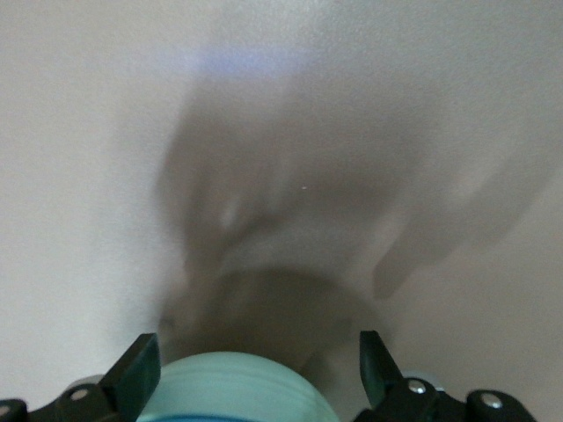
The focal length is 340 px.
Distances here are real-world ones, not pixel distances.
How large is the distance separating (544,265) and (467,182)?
61 millimetres

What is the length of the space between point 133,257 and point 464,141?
0.158 metres

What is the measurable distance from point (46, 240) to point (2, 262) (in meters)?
0.031

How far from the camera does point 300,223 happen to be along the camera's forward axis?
15.5 centimetres

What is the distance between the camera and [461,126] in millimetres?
133

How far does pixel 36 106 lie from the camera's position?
0.137m

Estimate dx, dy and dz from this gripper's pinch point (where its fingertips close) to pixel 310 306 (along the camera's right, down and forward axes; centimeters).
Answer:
(2.5, -1.1, 1.2)

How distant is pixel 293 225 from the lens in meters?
0.156

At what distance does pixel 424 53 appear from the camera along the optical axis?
4.83 inches

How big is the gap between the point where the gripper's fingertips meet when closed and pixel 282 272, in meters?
0.032

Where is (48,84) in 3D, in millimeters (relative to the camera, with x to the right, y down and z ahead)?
(-93, -50, 133)

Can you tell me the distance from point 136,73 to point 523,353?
0.234 meters

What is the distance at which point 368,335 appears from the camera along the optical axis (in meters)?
0.142

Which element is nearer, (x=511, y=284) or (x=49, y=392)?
(x=511, y=284)

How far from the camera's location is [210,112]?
13.5 centimetres

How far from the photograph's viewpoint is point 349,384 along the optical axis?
199mm

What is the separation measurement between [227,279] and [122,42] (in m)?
0.111

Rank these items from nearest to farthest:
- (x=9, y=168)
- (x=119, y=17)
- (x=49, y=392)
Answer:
(x=119, y=17) → (x=9, y=168) → (x=49, y=392)

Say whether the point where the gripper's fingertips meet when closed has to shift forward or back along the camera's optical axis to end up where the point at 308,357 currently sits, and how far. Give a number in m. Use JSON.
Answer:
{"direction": "forward", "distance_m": 0.027}

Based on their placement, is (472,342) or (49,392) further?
(49,392)

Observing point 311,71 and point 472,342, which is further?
point 472,342

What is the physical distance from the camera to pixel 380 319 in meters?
0.178

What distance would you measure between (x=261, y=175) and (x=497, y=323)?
0.475 ft

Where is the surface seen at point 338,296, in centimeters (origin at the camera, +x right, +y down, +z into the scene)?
(2.8, 4.3, 17.2)

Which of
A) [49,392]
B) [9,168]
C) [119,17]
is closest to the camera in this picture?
[119,17]

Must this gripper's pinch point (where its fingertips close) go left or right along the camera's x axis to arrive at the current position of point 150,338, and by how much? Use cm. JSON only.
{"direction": "left", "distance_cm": 4.5}

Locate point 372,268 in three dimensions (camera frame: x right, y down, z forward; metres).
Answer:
(0.043, 0.027, 0.164)
